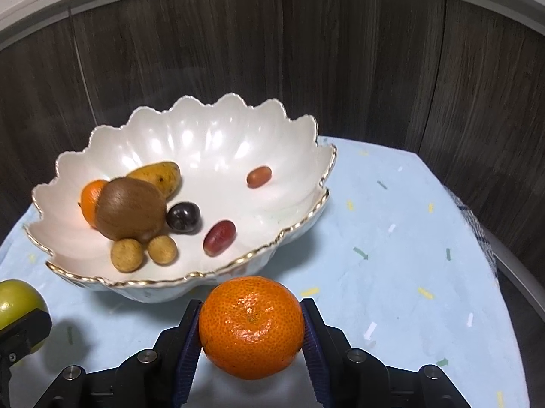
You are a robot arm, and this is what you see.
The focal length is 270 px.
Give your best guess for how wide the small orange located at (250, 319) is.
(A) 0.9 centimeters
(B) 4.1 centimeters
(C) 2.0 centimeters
B

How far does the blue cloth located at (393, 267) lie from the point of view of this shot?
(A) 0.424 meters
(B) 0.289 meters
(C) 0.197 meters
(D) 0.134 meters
C

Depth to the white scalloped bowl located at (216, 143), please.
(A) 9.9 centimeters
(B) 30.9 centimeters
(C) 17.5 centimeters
B

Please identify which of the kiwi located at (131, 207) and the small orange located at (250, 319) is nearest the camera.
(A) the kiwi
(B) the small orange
B

